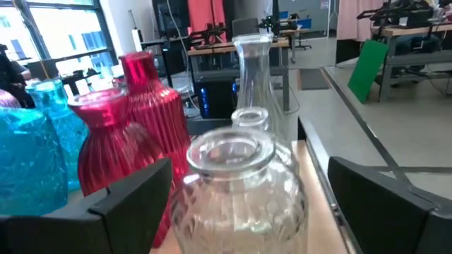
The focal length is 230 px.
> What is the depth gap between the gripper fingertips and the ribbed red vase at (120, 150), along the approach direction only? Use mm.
approximately 33 mm
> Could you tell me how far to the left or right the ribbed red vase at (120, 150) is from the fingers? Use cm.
7.9 cm to the left
